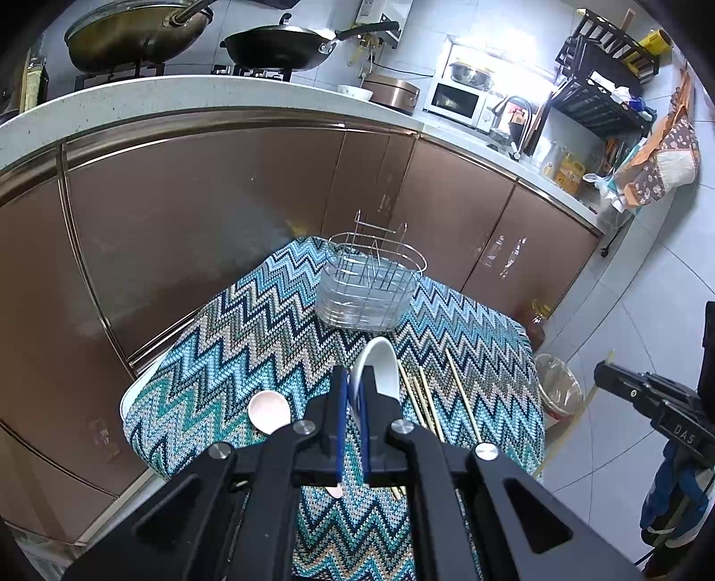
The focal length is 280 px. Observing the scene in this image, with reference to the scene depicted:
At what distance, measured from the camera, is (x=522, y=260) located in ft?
3.370

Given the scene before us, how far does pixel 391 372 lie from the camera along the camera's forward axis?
13.3 cm

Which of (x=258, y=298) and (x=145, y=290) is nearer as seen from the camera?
(x=145, y=290)

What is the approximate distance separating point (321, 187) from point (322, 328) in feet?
1.151

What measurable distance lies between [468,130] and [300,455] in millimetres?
1745

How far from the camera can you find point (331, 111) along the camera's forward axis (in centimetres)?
45.2

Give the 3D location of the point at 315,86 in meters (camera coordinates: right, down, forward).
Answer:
(-0.189, -1.048, 1.033)

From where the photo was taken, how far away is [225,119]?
11.05 inches

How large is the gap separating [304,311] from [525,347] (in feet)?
1.579

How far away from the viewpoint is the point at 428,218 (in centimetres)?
116.3

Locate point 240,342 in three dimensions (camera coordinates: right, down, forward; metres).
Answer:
(-0.164, 0.060, 0.370)

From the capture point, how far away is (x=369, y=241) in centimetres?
114.6

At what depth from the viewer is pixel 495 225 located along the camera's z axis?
102.4 cm

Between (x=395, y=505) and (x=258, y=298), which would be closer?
(x=395, y=505)

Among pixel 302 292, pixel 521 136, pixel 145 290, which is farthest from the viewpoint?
pixel 521 136

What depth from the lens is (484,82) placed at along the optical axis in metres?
1.071

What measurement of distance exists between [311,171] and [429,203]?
0.749 m
